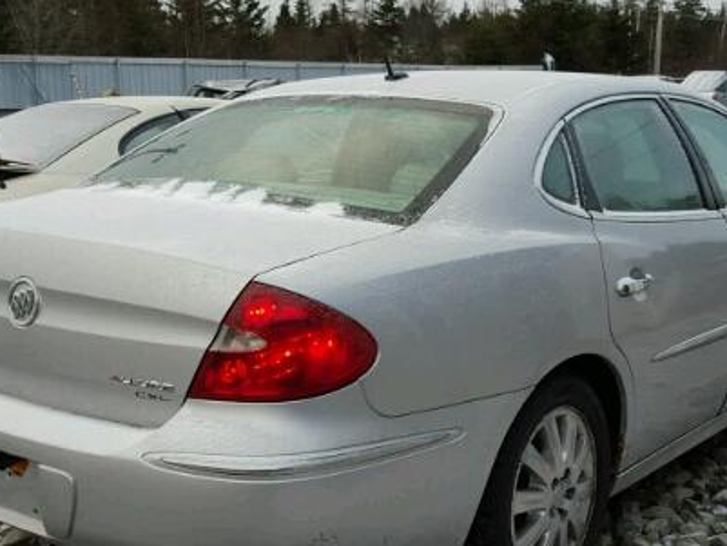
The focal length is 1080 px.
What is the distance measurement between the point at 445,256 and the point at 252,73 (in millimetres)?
21510

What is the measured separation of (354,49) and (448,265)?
64056mm

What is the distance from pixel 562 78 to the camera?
3.44 metres

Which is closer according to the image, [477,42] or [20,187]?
[20,187]

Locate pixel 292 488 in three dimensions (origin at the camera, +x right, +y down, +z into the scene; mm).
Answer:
(-145, 442, 2202)

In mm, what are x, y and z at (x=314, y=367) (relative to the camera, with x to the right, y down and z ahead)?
(-102, 197, 2253)

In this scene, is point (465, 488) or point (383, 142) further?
point (383, 142)

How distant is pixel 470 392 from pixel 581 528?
740 millimetres

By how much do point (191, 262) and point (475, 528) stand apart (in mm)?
964

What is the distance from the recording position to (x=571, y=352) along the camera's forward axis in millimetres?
2803

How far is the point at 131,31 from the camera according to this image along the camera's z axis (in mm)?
49153

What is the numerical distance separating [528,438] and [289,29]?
7002 centimetres

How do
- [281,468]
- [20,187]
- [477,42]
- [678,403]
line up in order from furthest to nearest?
1. [477,42]
2. [20,187]
3. [678,403]
4. [281,468]

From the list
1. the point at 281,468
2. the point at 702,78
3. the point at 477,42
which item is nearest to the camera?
the point at 281,468

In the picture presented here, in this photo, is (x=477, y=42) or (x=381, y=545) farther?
(x=477, y=42)

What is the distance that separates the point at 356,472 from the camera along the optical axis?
2.27 m

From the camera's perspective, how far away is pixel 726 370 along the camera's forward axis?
363cm

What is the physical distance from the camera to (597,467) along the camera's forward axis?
9.87 feet

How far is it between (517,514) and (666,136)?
61.4 inches

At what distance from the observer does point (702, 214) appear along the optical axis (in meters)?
3.56

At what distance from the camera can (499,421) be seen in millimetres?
2584

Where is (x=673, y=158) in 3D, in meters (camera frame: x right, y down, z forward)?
(1.05, -0.39, 3.64)

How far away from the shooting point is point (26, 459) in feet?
8.14
